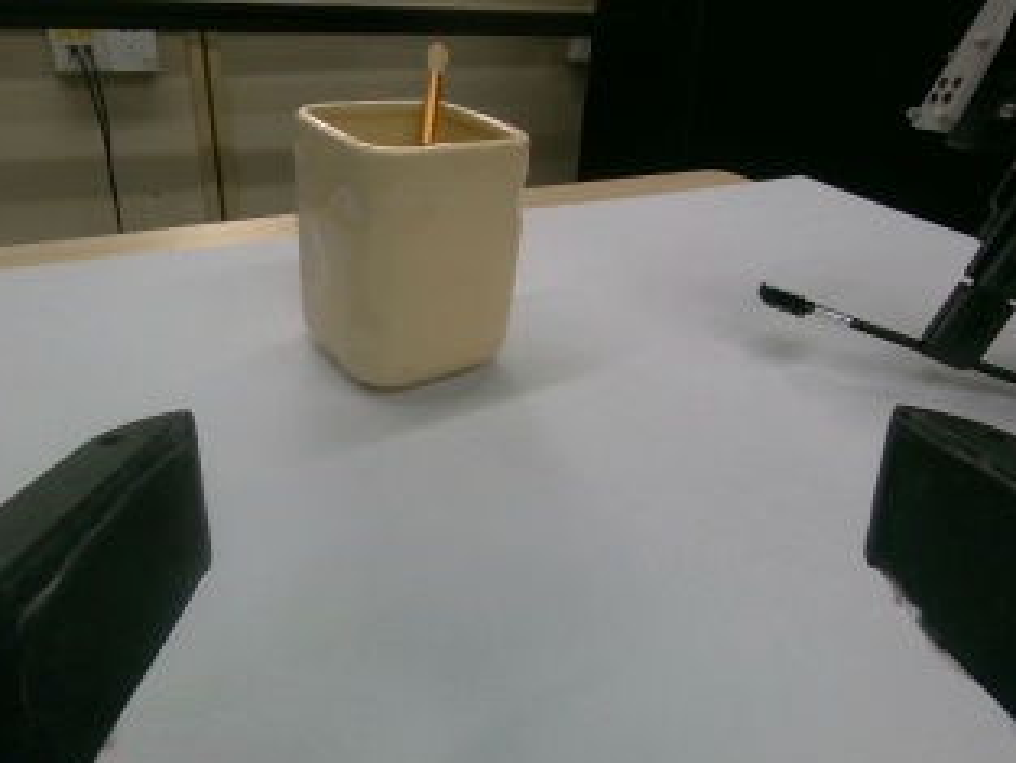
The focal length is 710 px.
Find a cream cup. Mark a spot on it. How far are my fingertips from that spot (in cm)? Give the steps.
Where the fingertips would meet: at (528, 435), depth ≈ 11.4 cm
Cream cup: at (410, 228), depth ≈ 27.5 cm
Forward = object depth - fingertip depth = 27.5 - 11.4 = 16.1 cm
Right of the fingertips ≈ -3.2 cm
Down from the fingertips ≈ -7.0 cm
Straight-line distance = √(forward² + right² + down²) = √(16.1² + (-3.2)² + (-7.0)²) = 17.8 cm
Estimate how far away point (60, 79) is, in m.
1.228
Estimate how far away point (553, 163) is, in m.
1.962
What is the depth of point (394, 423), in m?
0.303
